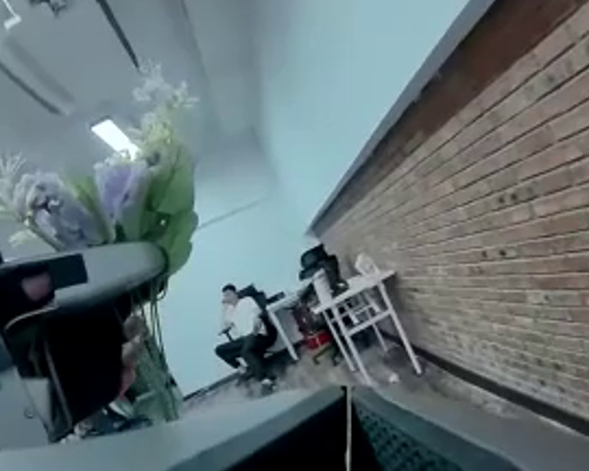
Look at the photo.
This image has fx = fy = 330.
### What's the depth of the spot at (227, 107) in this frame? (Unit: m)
Around 3.791 m

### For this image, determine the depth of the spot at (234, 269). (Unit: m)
Around 4.272 m

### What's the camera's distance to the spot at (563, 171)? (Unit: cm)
Around 65.3 cm

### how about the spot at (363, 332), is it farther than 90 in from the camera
Yes

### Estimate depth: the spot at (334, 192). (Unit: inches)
Around 94.6 in

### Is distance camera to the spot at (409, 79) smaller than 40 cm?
No

